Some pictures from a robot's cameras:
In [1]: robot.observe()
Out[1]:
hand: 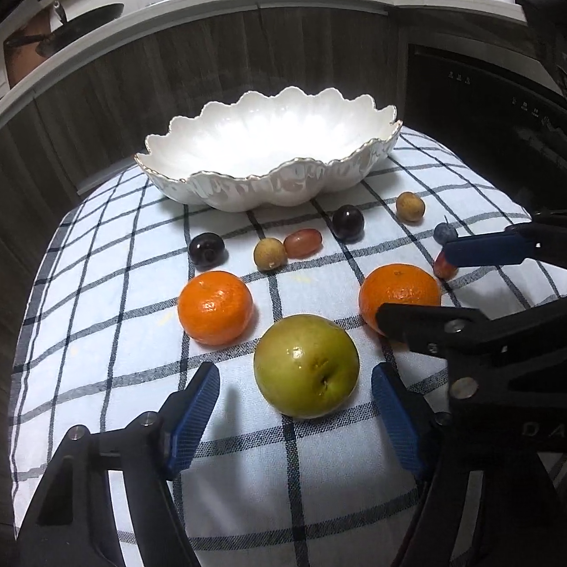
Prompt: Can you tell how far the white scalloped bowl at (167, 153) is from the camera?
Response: 259mm

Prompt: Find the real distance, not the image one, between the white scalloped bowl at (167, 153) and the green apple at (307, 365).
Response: 298mm

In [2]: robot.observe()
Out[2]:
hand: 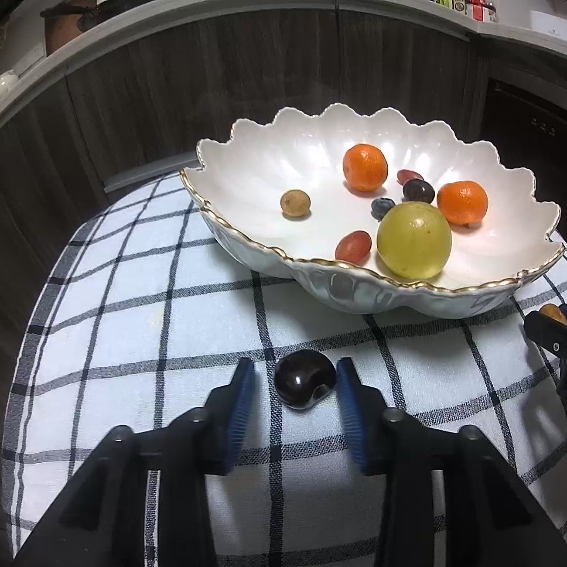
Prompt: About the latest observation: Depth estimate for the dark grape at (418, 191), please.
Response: 198mm

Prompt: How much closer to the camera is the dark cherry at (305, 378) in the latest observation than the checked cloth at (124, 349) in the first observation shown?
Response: 48mm

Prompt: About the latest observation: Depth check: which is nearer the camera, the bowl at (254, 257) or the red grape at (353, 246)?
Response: the bowl

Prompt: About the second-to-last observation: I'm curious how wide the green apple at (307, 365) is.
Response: 46mm

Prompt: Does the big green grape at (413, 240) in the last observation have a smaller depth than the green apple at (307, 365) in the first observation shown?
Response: no

